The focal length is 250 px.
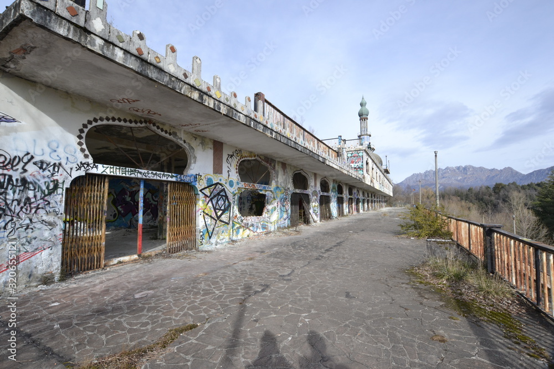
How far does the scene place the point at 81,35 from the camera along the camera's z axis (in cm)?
348

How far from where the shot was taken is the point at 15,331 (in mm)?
3066

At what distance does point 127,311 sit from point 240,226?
639cm

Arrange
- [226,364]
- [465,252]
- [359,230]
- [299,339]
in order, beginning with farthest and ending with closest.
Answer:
[359,230]
[465,252]
[299,339]
[226,364]

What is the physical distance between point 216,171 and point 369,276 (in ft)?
19.1

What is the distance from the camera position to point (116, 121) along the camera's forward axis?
590 cm

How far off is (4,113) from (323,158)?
11.4 metres

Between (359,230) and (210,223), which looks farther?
(359,230)

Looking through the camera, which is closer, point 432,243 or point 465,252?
point 465,252

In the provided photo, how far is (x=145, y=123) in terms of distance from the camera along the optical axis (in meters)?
6.50

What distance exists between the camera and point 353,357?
2600mm

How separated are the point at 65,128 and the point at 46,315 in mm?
3500

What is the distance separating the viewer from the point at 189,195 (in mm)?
7840

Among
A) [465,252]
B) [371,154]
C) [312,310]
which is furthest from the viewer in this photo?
[371,154]

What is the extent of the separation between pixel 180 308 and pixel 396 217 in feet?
81.4

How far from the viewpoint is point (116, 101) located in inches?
216

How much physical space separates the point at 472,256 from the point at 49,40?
9868 mm

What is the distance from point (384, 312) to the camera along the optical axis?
3.61 metres

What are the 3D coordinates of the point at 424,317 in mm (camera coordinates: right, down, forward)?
(2060, 1855, 3463)

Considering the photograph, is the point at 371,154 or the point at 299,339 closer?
the point at 299,339

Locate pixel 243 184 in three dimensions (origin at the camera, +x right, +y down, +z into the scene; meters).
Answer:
(-1.35, 0.00, 9.99)

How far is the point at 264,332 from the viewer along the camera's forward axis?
306cm

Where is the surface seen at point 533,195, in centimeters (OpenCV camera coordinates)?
(3604, 156, 3491)
